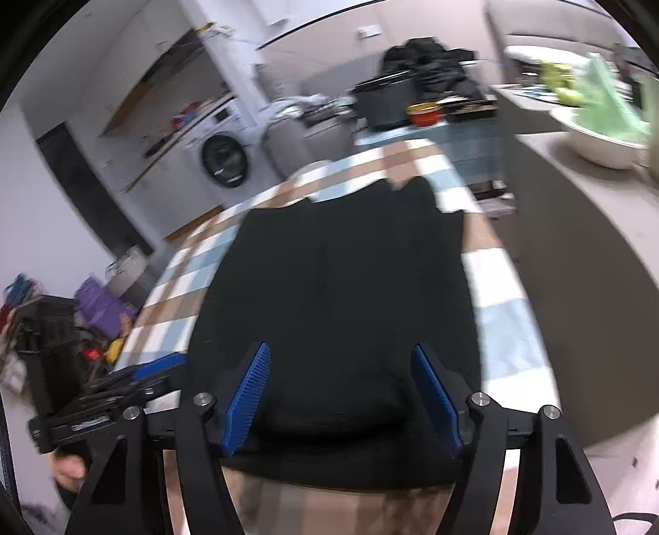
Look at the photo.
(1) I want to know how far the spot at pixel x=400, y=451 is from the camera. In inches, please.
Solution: 5.3 inches
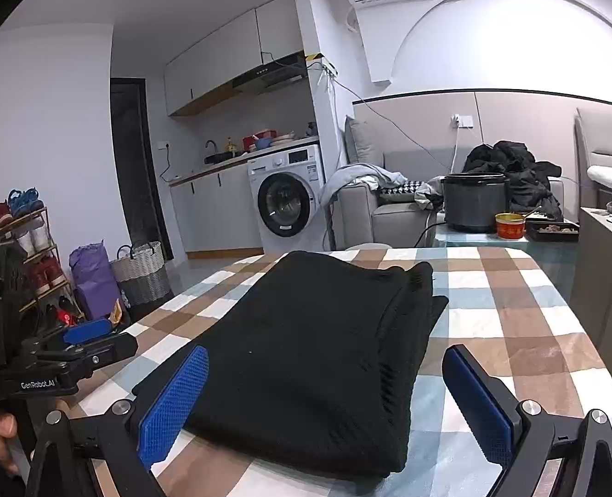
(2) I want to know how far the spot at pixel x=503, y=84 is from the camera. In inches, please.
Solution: 66.9 inches
